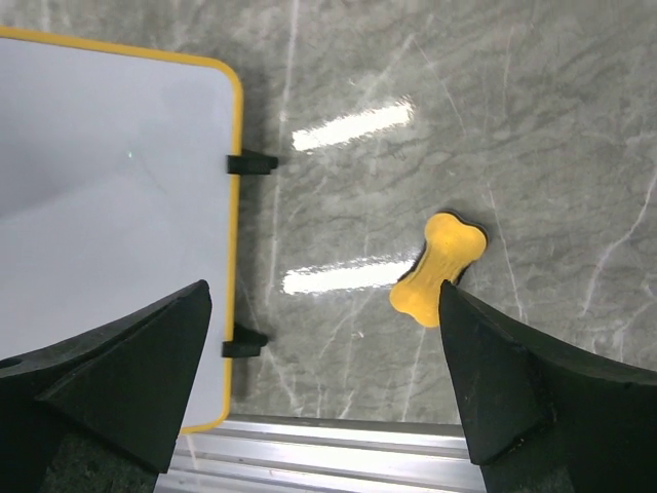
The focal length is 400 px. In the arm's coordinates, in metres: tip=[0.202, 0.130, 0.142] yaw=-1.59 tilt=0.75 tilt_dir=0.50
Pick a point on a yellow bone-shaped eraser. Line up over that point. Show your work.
Yellow bone-shaped eraser: at (455, 241)
Going straight down, the gripper lands at: (416, 227)
Error right in the image ~ 0.029 m
Error up in the image ~ -0.002 m
Image right, in the arm's axes = (cos(yaw), sin(yaw)) = (cos(-1.59), sin(-1.59)) = (-0.019, -1.000)
Image up, in the arm's axes = (-sin(yaw), cos(yaw)) = (1.000, -0.019)
Move = error right * image right + error up * image up = 0.029 * (-0.019, -1.000) + (-0.002) * (1.000, -0.019) = (-0.003, -0.029) m
Target = tip + move = (0.202, 0.130) + (-0.003, -0.029) = (0.199, 0.101) m
Distance to move = sqrt((-0.003)**2 + (-0.029)**2) = 0.029 m
Lined up before moving (within 0.02 m)? 0.029 >= 0.02, so no
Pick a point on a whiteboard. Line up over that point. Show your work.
Whiteboard: at (119, 192)
Going straight down, the gripper lands at: (416, 227)
Error right in the image ~ -0.180 m
Error up in the image ~ 0.023 m
Image right, in the arm's axes = (cos(yaw), sin(yaw)) = (cos(-1.59), sin(-1.59)) = (-0.019, -1.000)
Image up, in the arm's axes = (-sin(yaw), cos(yaw)) = (1.000, -0.019)
Move = error right * image right + error up * image up = -0.180 * (-0.019, -1.000) + 0.023 * (1.000, -0.019) = (0.026, 0.180) m
Target = tip + move = (0.202, 0.130) + (0.026, 0.180) = (0.228, 0.310) m
Distance to move = sqrt(0.026**2 + 0.180**2) = 0.182 m
Lined up before moving (within 0.02 m)? 0.182 >= 0.02, so no
